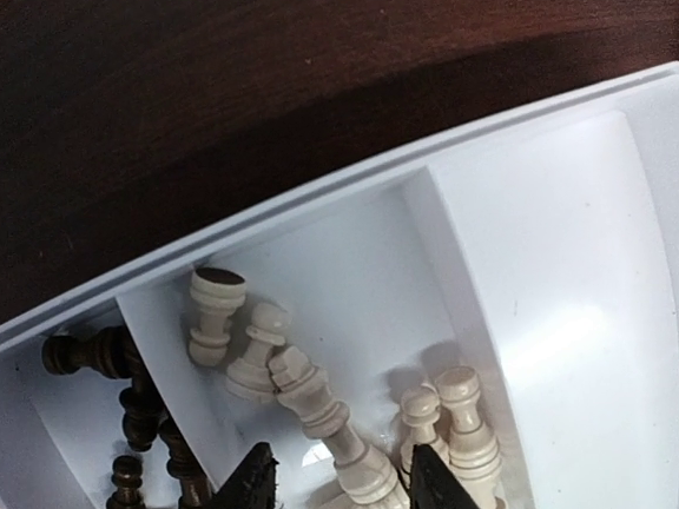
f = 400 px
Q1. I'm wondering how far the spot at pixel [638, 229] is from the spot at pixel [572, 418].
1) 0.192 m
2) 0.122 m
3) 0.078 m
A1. 3

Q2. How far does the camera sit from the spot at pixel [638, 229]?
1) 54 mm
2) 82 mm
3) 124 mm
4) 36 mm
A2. 3

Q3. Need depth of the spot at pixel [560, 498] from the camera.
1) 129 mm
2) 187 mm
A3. 1

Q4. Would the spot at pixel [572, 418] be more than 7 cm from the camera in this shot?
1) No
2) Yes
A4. 2

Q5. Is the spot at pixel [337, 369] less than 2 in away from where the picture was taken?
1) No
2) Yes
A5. 1

